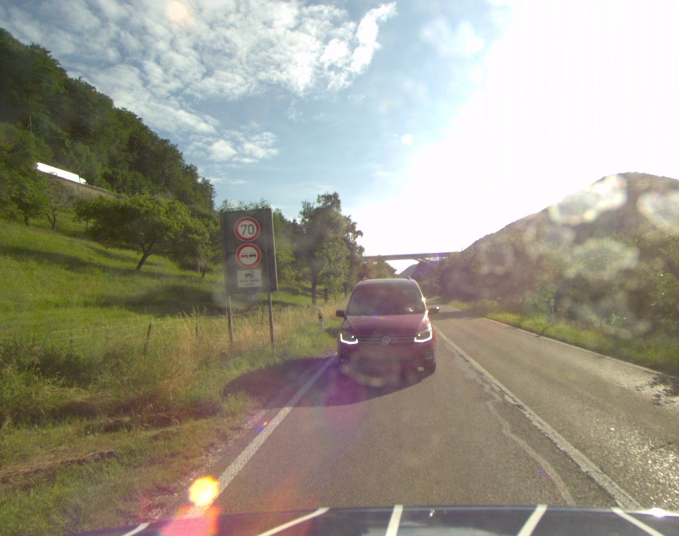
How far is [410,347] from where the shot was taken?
682 centimetres

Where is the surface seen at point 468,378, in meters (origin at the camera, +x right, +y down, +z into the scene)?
(2.42, 2.04, 7.45)

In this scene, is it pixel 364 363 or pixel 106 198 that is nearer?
pixel 364 363

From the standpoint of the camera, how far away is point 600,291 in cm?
1760

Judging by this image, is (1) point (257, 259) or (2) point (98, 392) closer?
(2) point (98, 392)

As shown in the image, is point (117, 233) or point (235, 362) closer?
point (235, 362)

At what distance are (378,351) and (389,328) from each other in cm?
84

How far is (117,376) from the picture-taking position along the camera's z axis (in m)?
8.27

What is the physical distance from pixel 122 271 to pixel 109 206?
4802 millimetres

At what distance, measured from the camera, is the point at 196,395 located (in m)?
6.67

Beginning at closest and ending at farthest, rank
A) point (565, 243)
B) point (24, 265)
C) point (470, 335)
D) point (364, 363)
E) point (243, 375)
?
point (364, 363)
point (243, 375)
point (470, 335)
point (24, 265)
point (565, 243)

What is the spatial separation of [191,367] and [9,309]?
12.3 meters

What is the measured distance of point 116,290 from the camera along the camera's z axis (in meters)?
25.6

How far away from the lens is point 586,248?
38945 millimetres

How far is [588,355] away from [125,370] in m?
9.80

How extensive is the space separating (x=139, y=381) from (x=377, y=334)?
4.06 metres

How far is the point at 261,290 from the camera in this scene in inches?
412

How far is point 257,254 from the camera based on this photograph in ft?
34.6

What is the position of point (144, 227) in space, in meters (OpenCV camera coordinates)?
(-13.58, -2.80, 33.23)

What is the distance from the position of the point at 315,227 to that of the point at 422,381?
25.2m

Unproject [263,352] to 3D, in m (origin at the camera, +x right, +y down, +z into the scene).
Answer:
(-1.67, 1.99, 10.11)

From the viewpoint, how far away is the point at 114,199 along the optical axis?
35.3 meters

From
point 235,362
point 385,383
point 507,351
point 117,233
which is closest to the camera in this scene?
point 385,383
